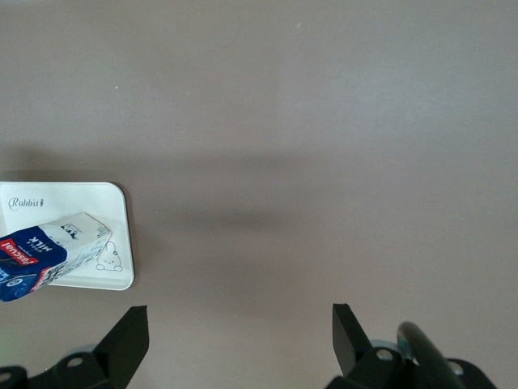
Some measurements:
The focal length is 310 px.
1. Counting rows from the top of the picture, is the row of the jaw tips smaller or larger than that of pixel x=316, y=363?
smaller
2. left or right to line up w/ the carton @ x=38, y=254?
left
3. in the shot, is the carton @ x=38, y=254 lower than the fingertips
no
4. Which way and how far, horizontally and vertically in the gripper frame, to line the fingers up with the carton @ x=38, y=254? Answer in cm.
left by 32.1, down by 6.4
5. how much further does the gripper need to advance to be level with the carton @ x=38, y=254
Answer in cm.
30.1
